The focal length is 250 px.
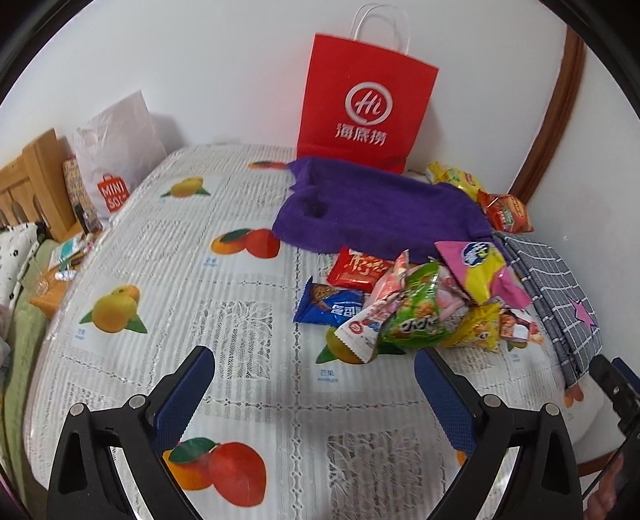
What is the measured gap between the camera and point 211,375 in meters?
0.10

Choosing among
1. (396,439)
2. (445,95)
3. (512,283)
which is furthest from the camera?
(445,95)

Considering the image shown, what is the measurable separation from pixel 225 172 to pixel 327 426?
1.389 ft

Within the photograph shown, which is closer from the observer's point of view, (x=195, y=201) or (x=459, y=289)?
(x=459, y=289)

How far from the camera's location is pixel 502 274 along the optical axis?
0.708 ft

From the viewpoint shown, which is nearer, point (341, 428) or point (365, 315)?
point (341, 428)

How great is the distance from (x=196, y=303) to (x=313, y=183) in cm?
25.1

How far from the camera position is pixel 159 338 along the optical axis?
0.592 feet

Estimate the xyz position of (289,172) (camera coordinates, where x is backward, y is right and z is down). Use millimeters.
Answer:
(-443, -57, -165)

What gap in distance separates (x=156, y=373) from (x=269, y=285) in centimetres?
14.0

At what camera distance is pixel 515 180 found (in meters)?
0.60

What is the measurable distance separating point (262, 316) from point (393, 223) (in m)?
0.25

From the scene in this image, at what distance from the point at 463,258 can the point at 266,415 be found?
0.25m

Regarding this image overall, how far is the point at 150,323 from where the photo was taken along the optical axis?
0.19 meters

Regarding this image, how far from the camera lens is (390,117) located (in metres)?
0.39

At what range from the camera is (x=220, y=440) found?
133mm

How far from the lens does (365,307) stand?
228 millimetres

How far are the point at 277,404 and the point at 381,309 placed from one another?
0.409 ft

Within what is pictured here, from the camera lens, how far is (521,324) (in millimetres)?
202

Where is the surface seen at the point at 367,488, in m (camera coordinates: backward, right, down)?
(-0.122, 0.037, 0.167)

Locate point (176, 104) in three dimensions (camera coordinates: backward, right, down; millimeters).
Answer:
(-425, -329, -371)

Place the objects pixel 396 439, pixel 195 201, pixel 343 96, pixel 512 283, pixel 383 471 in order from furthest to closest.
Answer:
pixel 343 96
pixel 195 201
pixel 512 283
pixel 396 439
pixel 383 471

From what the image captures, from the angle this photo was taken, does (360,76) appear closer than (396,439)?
No
